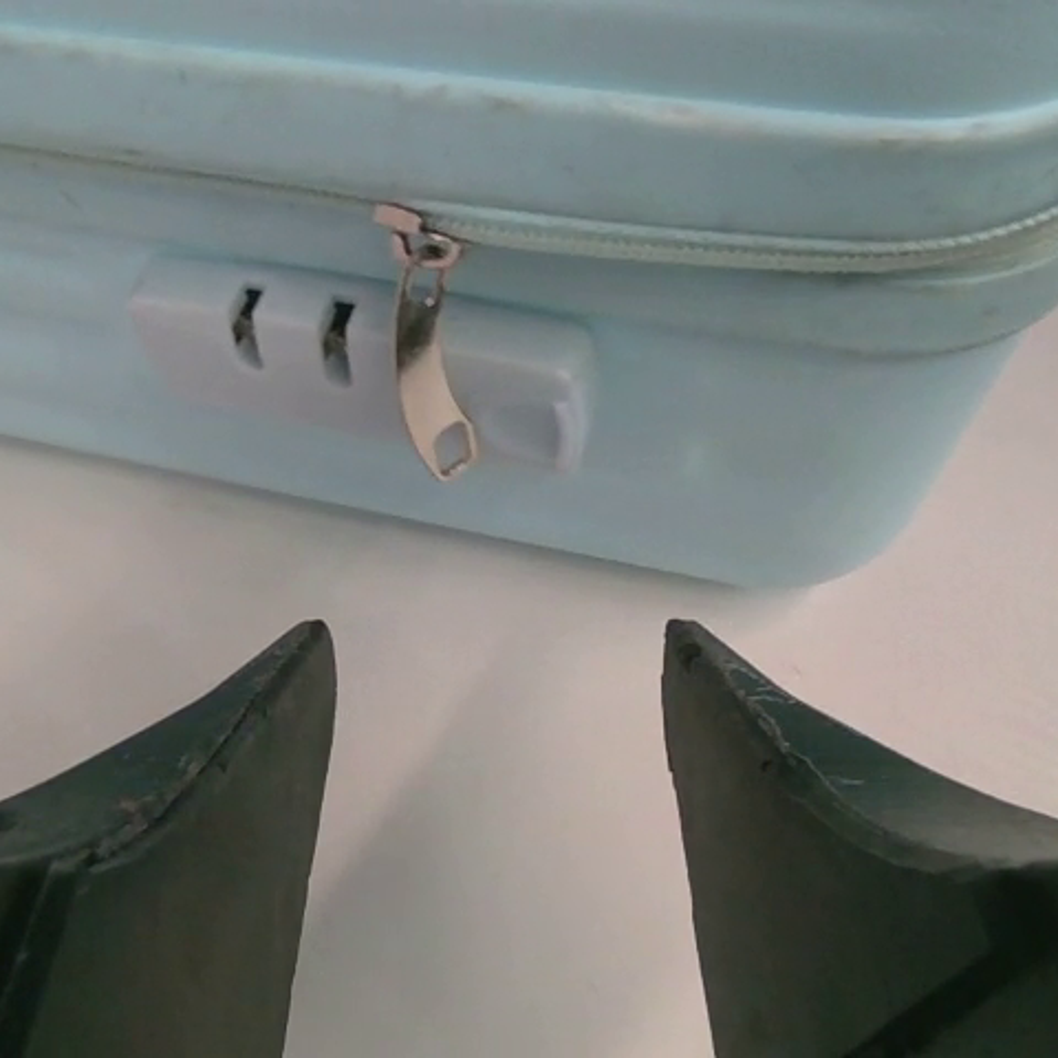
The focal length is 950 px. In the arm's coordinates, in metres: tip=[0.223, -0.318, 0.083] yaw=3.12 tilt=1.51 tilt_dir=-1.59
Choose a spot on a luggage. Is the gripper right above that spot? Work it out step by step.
Luggage: at (558, 274)
Spot straight below the gripper: (511, 808)
Error right in the picture ≈ 0.011 m
Error up in the picture ≈ 0.041 m
Picture right, in the arm's axes = (cos(yaw), sin(yaw)) = (cos(3.12), sin(3.12)) = (-1.000, 0.022)
Picture up, in the arm's axes = (-sin(yaw), cos(yaw)) = (-0.022, -1.000)
Move = error right × picture right + error up × picture up = 0.011 × (-1.000, 0.022) + 0.041 × (-0.022, -1.000) = (-0.012, -0.041) m
Goal = tip + move = (0.223, -0.318) + (-0.012, -0.041) = (0.211, -0.359) m
Length of the move = √((-0.012)² + (-0.041)²) = 0.043 m
Lined up (within 0.02 m)? 0.043 ≥ 0.02, so no
